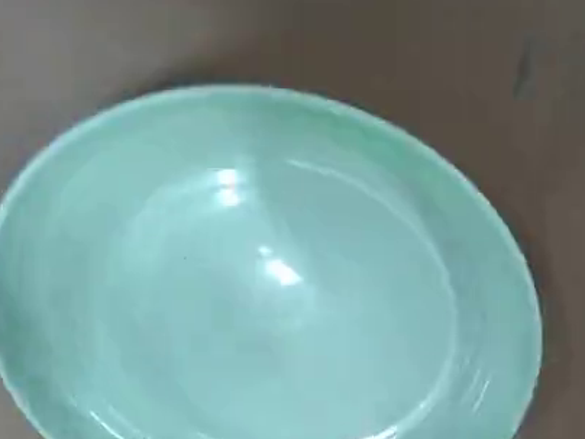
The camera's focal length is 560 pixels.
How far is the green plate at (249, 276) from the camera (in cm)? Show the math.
Real size ≈ 18.8 cm
Opposite edges: (8, 194), (516, 427)
Size in the image = √((516 − 8)² + (427 − 194)²) = 559 px
Distance = focal length × real size / size in the image = 560 × 18.8 / 559 = 18.8 cm
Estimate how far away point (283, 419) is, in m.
0.233
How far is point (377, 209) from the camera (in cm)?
18.6
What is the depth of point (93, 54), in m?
0.171
